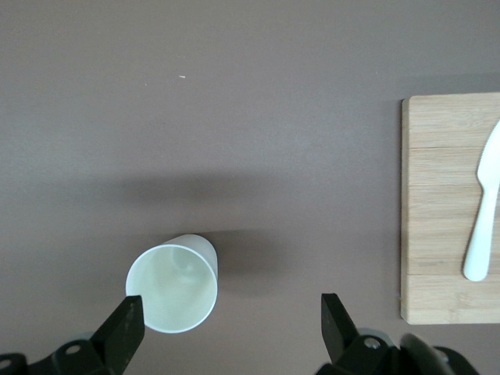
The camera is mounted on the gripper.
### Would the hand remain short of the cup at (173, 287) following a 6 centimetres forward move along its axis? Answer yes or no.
yes

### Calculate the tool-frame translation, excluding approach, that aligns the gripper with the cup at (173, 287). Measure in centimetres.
Move the gripper 6.6 centimetres to the left and 5.5 centimetres down.

